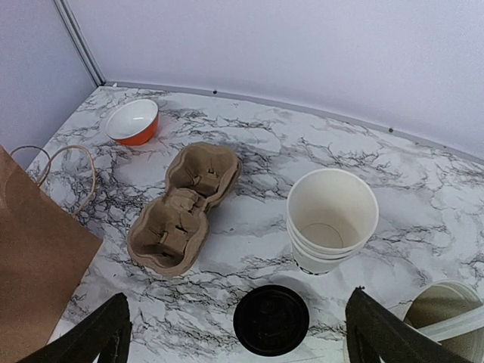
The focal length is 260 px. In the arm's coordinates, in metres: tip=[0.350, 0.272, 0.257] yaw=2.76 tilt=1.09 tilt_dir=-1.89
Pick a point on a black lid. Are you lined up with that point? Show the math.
Black lid: pixel (271, 317)
Going straight down, the gripper lands at: (261, 334)
Error right in the picture ≈ 0.013 m
Error up in the picture ≈ 0.021 m
Picture right, in the arm's axes = (cos(yaw), sin(yaw)) = (cos(2.76), sin(2.76)) = (-0.928, 0.372)
Picture up, in the arm's axes = (-sin(yaw), cos(yaw)) = (-0.372, -0.928)
Move = error right × picture right + error up × picture up = 0.013 × (-0.928, 0.372) + 0.021 × (-0.372, -0.928) = (-0.020, -0.015) m
Target = tip + move = (0.350, 0.272) + (-0.020, -0.015) = (0.330, 0.257) m
Distance to move = √((-0.020)² + (-0.015)²) = 0.025 m
Lined up (within 0.02 m)? 0.025 ≥ 0.02, so no
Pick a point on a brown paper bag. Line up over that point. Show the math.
Brown paper bag: pixel (48, 251)
Going straight down, the gripper lands at: (261, 334)
Error right in the picture ≈ -0.289 m
Error up in the picture ≈ 0.081 m
Picture right, in the arm's axes = (cos(yaw), sin(yaw)) = (cos(2.76), sin(2.76)) = (-0.928, 0.372)
Picture up, in the arm's axes = (-sin(yaw), cos(yaw)) = (-0.372, -0.928)
Move = error right × picture right + error up × picture up = -0.289 × (-0.928, 0.372) + 0.081 × (-0.372, -0.928) = (0.238, -0.183) m
Target = tip + move = (0.350, 0.272) + (0.238, -0.183) = (0.588, 0.089) m
Distance to move = √(0.238² + (-0.183)²) = 0.300 m
Lined up before moving (within 0.02 m)? 0.300 ≥ 0.02, so no
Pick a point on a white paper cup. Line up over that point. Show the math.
White paper cup: pixel (331, 204)
Going straight down, the gripper lands at: (261, 334)
Error right in the picture ≈ 0.091 m
Error up in the picture ≈ 0.132 m
Picture right, in the arm's axes = (cos(yaw), sin(yaw)) = (cos(2.76), sin(2.76)) = (-0.928, 0.372)
Picture up, in the arm's axes = (-sin(yaw), cos(yaw)) = (-0.372, -0.928)
Move = error right × picture right + error up × picture up = 0.091 × (-0.928, 0.372) + 0.132 × (-0.372, -0.928) = (-0.134, -0.089) m
Target = tip + move = (0.350, 0.272) + (-0.134, -0.089) = (0.216, 0.183) m
Distance to move = √((-0.134)² + (-0.089)²) = 0.161 m
Lined up before moving (within 0.02 m)? 0.161 ≥ 0.02, so no
